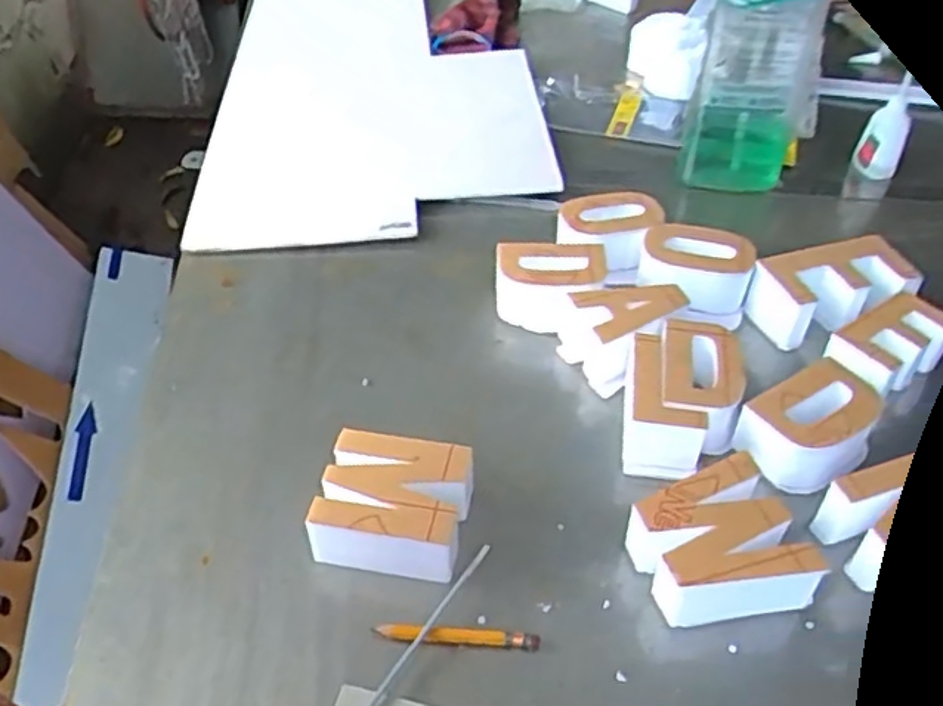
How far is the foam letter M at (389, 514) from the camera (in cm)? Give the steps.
Edges: (314, 496), (462, 522)
Physical size parallel to the image plane ≈ 9.0 cm
Size in the image = √((462 - 314)² + (522 - 496)²) = 150 px
Focal length ≈ 840 px
Distance from the camera = focal length × physical size / size in the image = 840 × 9.0 / 150 = 50.4 cm
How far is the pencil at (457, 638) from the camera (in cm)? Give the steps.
Edges: (374, 632), (540, 640)
Physical size parallel to the image plane ≈ 9.2 cm
Size in the image = √((540 - 374)² + (640 - 632)²) = 166 px
Distance from the camera = focal length × physical size / size in the image = 840 × 9.2 / 166 = 46.6 cm
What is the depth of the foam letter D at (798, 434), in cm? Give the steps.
Edges: (755, 463), (874, 390)
Physical size parallel to the image plane ≈ 9.1 cm
Size in the image = √((874 - 755)² + (463 - 390)²) = 140 px
Distance from the camera = focal length × physical size / size in the image = 840 × 9.1 / 140 = 54.6 cm
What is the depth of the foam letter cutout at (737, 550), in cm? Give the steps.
Edges: (715, 460), (796, 610)
Physical size parallel to the image plane ≈ 9.8 cm
Size in the image = √((796 - 715)² + (610 - 460)²) = 170 px
Distance from the camera = focal length × physical size / size in the image = 840 × 9.8 / 170 = 48.4 cm
